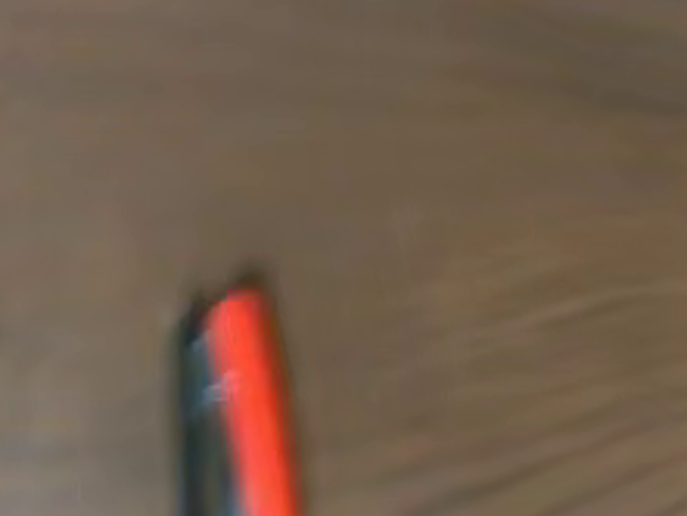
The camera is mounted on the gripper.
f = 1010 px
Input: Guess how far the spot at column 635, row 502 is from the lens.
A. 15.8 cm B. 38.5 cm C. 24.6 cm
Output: B
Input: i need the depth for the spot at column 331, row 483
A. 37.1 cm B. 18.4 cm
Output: A
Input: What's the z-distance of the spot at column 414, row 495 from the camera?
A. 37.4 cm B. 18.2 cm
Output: A
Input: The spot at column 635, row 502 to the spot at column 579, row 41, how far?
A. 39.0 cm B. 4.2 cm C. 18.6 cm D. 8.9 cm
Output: C
